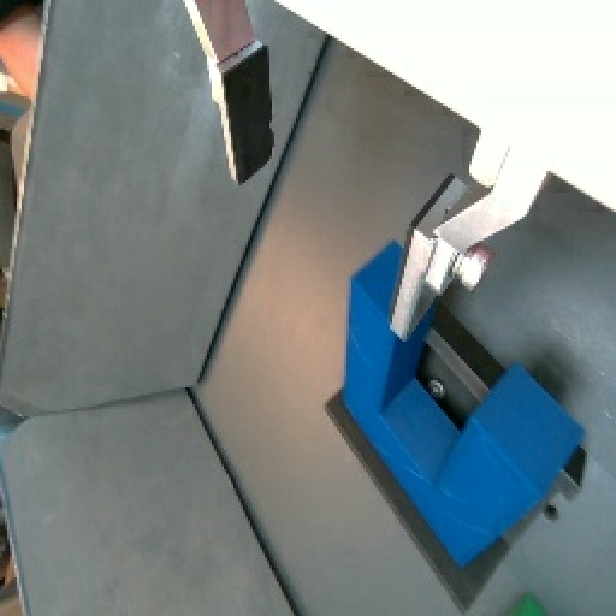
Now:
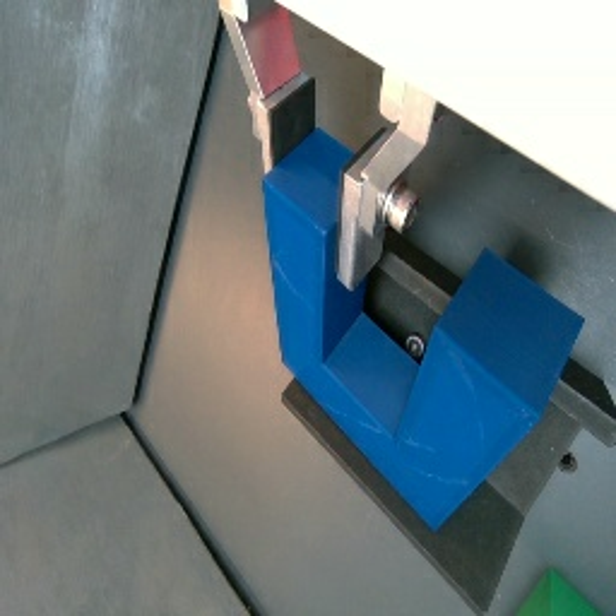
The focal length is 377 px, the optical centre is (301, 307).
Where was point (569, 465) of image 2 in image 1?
[552, 514]
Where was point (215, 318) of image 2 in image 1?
[275, 328]
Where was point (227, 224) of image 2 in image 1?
[294, 254]
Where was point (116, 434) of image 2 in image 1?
[181, 404]
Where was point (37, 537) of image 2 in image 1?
[113, 472]
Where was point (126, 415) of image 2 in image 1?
[190, 390]
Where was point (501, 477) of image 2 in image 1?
hidden
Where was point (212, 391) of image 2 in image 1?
[266, 387]
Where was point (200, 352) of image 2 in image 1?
[260, 353]
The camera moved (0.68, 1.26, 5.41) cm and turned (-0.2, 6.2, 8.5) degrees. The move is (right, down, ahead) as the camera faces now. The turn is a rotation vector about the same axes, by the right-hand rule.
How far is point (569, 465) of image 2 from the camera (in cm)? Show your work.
Same point in image 1: (552, 514)
Lens distortion: small, but non-square pixels can throw off triangulation
Estimated depth ≈ 16.8 cm
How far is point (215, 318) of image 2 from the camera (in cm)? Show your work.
Same point in image 1: (275, 328)
Lens distortion: small
Without the rotation = (275, 328) rotated by (0.2, -6.2, -8.5) degrees = (237, 334)
Disparity in x = 237 − 215 = 22 px
Pixels from centre = 237 − 301 = -64 px
Depth = (focal length × move right − pixels from centre × move ahead) / disparity = (377 × 0.68 − (-64) × 5.41) / 22 = (256.36 − (-346.24)) / 22 = 602.6 / 22 = 27.4 cm
